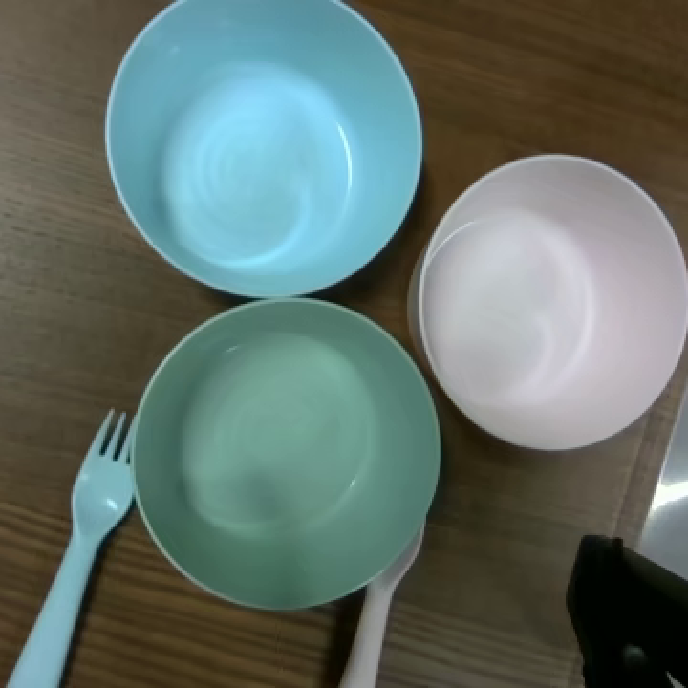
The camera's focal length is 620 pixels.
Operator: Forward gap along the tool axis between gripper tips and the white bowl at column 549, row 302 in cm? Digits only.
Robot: 20.4
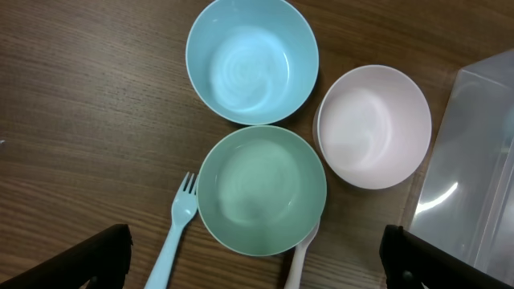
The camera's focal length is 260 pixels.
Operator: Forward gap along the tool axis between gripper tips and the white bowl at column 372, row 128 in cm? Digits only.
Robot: 20.4
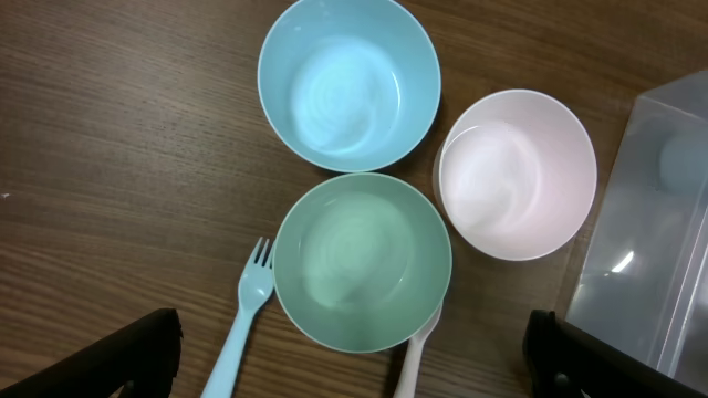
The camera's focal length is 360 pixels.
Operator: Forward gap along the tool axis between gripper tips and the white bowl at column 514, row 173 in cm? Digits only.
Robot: 20.4
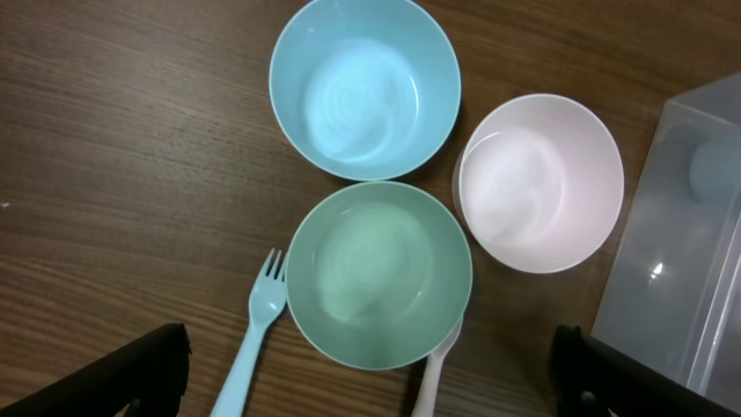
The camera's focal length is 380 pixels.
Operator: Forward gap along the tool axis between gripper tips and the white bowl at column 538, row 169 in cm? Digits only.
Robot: 20.8
